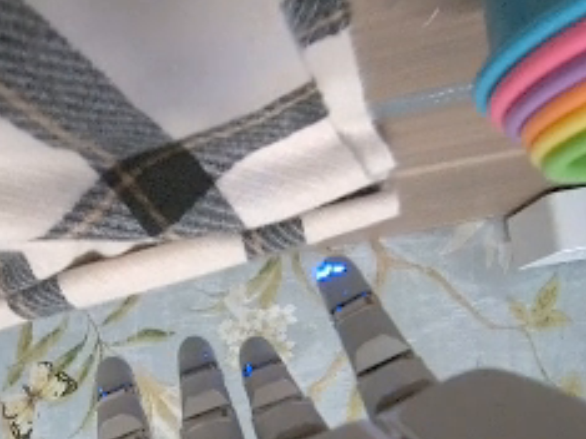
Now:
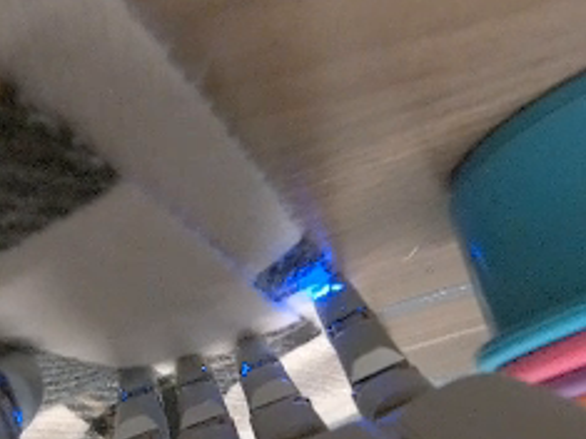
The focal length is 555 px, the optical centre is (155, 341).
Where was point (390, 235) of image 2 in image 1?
out of view
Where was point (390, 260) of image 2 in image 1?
[411, 22]
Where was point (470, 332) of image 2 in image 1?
[465, 163]
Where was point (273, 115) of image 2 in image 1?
out of view
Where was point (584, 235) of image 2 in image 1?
out of view
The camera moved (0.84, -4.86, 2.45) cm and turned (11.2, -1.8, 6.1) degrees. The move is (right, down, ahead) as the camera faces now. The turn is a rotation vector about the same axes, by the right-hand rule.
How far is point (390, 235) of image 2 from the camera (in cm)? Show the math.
In image 1: out of view, so can't triangulate
Depth by eye ≈ 16.5 cm
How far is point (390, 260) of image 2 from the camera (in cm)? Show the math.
In image 1: (411, 22)
Lens distortion: small, but non-square pixels can throw off triangulation
Depth by eye ≈ 18.4 cm
